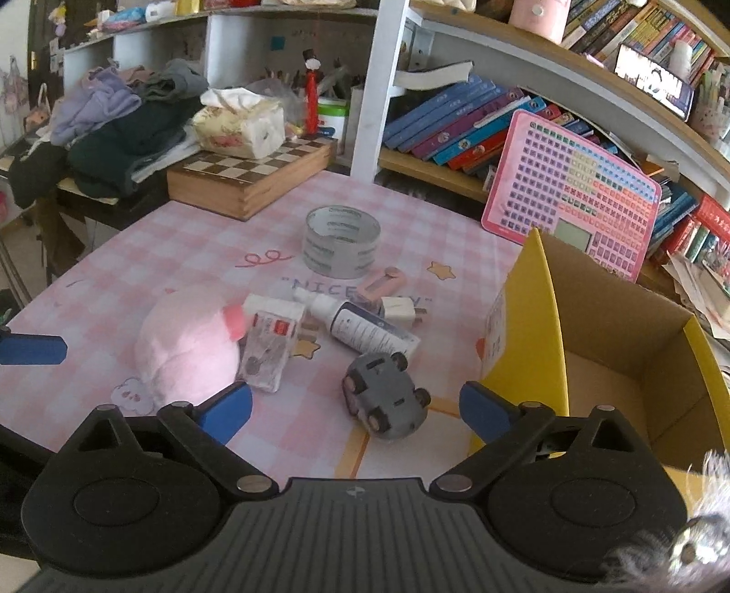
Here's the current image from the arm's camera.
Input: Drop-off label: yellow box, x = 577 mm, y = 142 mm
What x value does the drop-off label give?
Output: 577 mm
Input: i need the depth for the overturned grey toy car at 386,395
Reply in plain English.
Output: The depth is 215 millimeters.
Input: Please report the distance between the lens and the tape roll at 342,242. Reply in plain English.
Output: It's about 342 millimeters away.
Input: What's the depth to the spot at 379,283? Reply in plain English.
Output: 359 millimeters or so.
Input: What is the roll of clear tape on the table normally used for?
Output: It is normally used for sticking things together or sealing packages.
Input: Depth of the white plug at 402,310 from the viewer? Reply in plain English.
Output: Roughly 302 millimeters.
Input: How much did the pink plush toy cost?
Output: Can't tell from the photo.
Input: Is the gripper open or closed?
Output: It is open.
